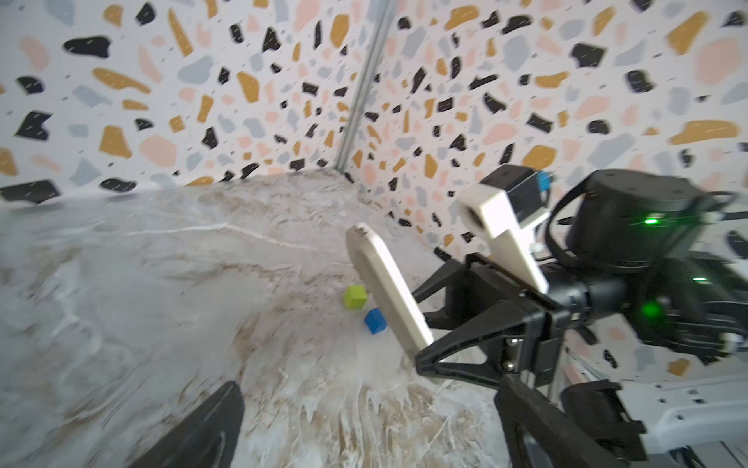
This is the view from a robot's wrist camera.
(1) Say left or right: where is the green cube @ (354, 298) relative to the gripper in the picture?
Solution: left
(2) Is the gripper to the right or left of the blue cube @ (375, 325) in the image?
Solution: left
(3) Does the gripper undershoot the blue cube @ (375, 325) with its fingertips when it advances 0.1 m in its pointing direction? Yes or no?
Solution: Yes.
